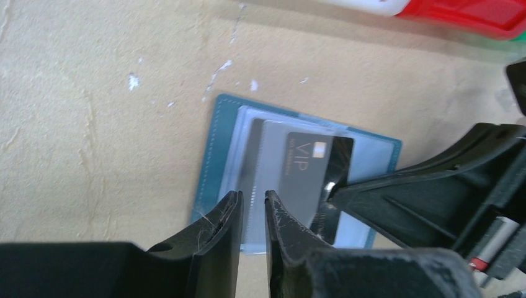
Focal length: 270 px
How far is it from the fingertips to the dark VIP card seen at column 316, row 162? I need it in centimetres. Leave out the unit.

6.2

